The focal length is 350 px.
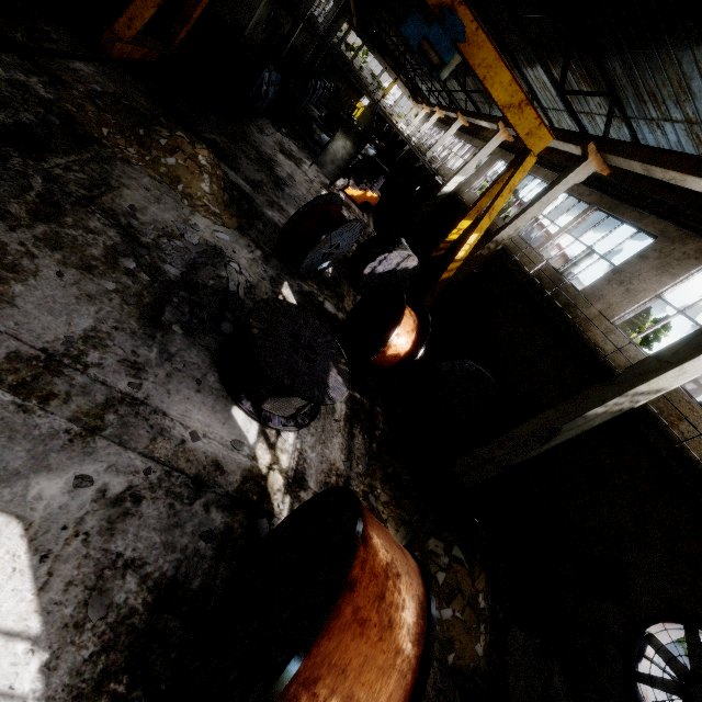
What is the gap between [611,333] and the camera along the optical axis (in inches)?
412

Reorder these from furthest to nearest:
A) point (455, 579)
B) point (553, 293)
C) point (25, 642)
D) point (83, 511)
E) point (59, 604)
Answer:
point (553, 293)
point (455, 579)
point (83, 511)
point (59, 604)
point (25, 642)

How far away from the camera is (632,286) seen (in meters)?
10.8

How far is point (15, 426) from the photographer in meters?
3.25

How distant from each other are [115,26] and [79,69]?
178cm

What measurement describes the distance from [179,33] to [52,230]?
9593mm

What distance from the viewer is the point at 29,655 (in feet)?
8.29

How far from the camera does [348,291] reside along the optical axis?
433 inches

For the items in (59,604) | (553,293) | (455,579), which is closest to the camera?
(59,604)

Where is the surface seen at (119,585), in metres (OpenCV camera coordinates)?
(-2.05, 2.07, 3.10)

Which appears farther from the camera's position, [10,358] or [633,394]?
[633,394]

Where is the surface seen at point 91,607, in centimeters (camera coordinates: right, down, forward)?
(-212, 210, 288)

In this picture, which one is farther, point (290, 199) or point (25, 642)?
point (290, 199)

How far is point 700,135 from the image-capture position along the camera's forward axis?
9.70m

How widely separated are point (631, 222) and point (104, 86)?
16.1m

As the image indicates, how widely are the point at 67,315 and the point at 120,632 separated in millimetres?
3407

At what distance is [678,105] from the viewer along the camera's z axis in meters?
9.63

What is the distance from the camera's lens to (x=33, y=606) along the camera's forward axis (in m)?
2.68

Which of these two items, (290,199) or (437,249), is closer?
(290,199)

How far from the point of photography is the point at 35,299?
407 centimetres

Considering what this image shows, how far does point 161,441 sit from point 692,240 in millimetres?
14265

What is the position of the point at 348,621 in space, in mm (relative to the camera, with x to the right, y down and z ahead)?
(-17, 1690, 2193)

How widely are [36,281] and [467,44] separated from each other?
11496mm
